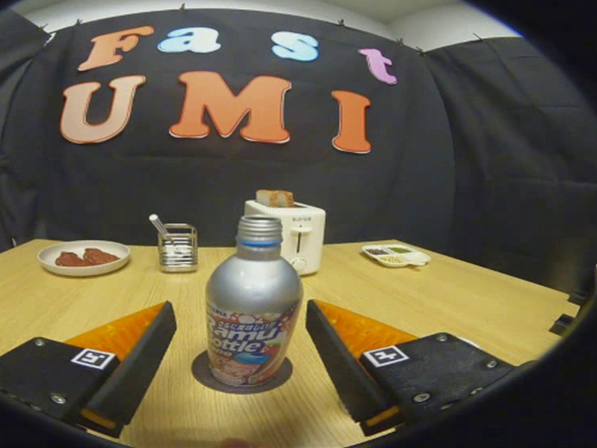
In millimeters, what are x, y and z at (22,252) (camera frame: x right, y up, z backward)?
(-662, -94, -366)

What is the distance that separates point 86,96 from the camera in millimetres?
518

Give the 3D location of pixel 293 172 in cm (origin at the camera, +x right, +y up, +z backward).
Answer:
(-1.1, 17.4, -76.6)

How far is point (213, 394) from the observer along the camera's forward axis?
0.17 meters

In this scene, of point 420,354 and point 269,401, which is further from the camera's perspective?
point 269,401

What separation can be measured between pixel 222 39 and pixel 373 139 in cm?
63.1

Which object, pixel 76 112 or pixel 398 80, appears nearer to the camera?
pixel 76 112

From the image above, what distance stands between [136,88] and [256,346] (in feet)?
2.72

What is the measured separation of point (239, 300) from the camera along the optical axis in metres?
0.15

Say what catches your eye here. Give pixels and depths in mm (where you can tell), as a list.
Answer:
- small wire rack (178, 246)
- silver bottle (253, 308): 153 mm
- dark round coaster (204, 374): 198 mm
- white plate (84, 257): 415 mm
- small divided dish (396, 255): 636 mm
- white toaster (302, 235): 461 mm

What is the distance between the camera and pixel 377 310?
368 millimetres

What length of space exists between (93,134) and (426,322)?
95.3 centimetres

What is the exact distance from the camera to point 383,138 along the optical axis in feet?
2.75

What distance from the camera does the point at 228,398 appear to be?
0.17 metres

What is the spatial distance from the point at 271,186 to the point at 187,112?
0.35 meters

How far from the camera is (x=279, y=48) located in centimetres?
68.1

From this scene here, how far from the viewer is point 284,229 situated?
450 mm

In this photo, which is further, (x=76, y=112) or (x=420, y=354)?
(x=76, y=112)
